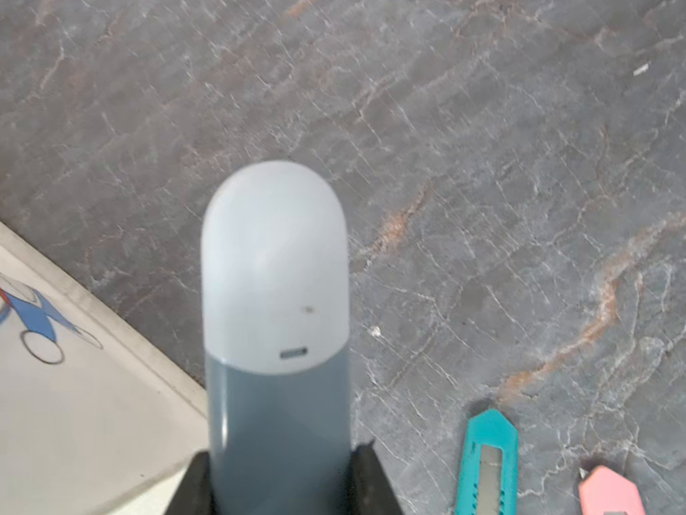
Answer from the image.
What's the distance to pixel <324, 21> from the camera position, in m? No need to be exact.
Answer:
0.32 metres.
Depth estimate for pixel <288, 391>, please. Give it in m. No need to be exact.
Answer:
The depth is 0.08 metres.
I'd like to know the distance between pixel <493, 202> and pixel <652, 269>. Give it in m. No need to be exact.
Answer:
0.08 metres or so.
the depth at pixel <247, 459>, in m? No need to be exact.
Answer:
I'd say 0.08 metres.
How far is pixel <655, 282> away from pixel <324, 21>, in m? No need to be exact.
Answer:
It comes to 0.25 metres.
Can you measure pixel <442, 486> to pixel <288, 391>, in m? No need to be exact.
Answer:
About 0.21 metres, straight-line.
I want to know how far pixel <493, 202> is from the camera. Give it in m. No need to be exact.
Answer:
Pixel <493, 202> sits about 0.28 metres away.
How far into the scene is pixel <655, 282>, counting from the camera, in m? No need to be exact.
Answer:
Estimated at 0.26 metres.
